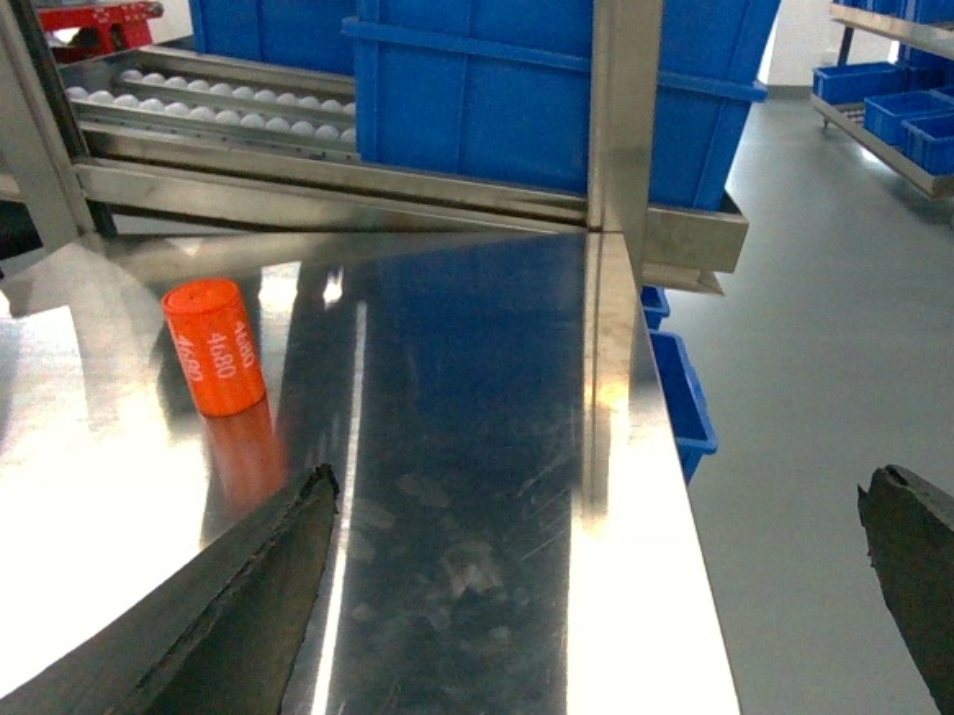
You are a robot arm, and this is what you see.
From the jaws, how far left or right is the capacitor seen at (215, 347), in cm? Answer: Roughly 22.0 cm to the left for the capacitor seen at (215, 347).
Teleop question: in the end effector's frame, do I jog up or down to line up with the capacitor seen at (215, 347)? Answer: In the gripper's own frame, pointing straight at the capacitor seen at (215, 347) requires the gripper to move down.
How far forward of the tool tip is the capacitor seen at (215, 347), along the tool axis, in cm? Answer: It's 28.1 cm.
